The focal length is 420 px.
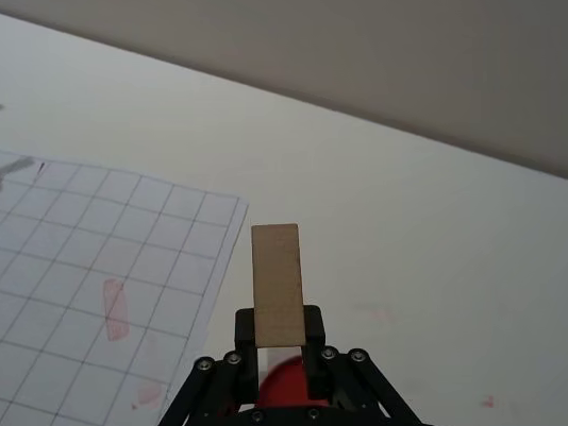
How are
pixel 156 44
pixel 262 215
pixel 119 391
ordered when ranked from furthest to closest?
pixel 156 44
pixel 262 215
pixel 119 391

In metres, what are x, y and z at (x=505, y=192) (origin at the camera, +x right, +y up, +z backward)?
(0.166, 0.015, -0.317)

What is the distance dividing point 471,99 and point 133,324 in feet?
1.018

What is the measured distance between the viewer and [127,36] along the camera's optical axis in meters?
0.395

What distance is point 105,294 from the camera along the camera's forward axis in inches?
9.57

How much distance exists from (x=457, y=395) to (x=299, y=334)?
0.130 metres

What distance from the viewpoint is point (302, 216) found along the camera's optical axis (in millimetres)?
287

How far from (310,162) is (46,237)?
187 mm

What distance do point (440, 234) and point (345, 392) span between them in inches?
7.33

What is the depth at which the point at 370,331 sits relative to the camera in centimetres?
24.6

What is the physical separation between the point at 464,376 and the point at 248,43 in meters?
0.309

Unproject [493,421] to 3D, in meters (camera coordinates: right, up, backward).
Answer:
(0.111, -0.111, -0.225)

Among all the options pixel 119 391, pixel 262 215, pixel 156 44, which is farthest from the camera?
pixel 156 44

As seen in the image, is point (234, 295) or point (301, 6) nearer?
point (234, 295)

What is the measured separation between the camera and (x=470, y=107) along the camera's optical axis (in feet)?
1.163

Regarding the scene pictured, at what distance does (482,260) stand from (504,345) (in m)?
0.056

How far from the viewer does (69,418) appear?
203 millimetres

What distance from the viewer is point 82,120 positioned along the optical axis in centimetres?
31.9

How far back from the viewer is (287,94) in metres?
0.386

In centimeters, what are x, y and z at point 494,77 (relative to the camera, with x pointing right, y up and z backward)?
(16.6, 10.8, -33.4)

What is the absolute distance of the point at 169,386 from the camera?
0.713 feet

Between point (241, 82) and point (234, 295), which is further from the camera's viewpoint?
point (241, 82)

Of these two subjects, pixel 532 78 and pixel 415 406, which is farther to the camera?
pixel 532 78
